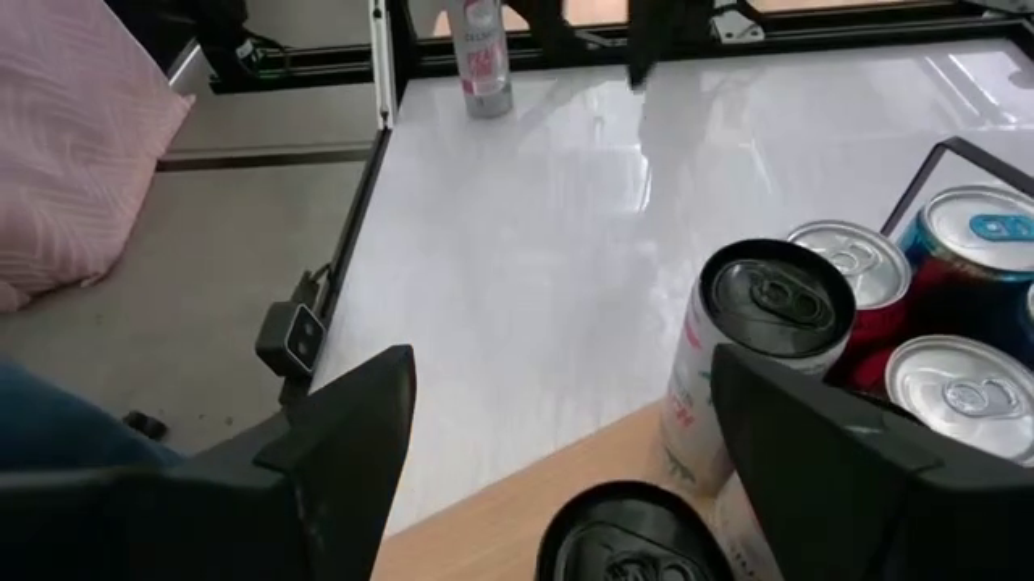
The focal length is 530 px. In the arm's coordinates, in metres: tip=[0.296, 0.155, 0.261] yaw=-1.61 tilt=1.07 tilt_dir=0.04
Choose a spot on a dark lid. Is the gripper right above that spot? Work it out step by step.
Dark lid: at (626, 535)
Where the gripper would land: below the picture
Error right in the picture ≈ 0.012 m
Error up in the picture ≈ -0.015 m (measured parallel to the ground, though from here the point appears above the landing spot)
Picture right, in the arm's axes = (cos(yaw), sin(yaw)) = (cos(-1.61), sin(-1.61)) = (-0.039, -0.999)
Picture up, in the arm's axes = (-sin(yaw), cos(yaw)) = (0.999, -0.039)
Move = error right × picture right + error up × picture up = 0.012 × (-0.039, -0.999) + (-0.015) × (0.999, -0.039) = (-0.015, -0.011) m
New position = tip + move = (0.296, 0.155) + (-0.015, -0.011) = (0.281, 0.144) m
Distance to move = √((-0.015)² + (-0.011)²) = 0.019 m
Lined up (within 0.02 m)? 0.019 < 0.02, so yes
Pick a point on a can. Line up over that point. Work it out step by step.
Can: at (960, 384)
Where the gripper would land: below the picture
Error right in the picture ≈ 0.146 m
Error up in the picture ≈ 0.046 m
Picture right, in the arm's axes = (cos(yaw), sin(yaw)) = (cos(-1.61), sin(-1.61)) = (-0.039, -0.999)
Picture up, in the arm's axes = (-sin(yaw), cos(yaw)) = (0.999, -0.039)
Move = error right × picture right + error up × picture up = 0.146 × (-0.039, -0.999) + 0.046 × (0.999, -0.039) = (0.040, -0.148) m
New position = tip + move = (0.296, 0.155) + (0.040, -0.148) = (0.336, 0.007) m
Distance to move = √(0.040² + (-0.148)²) = 0.153 m
Lined up before the move (within 0.02 m)? 0.153 ≥ 0.02, so no
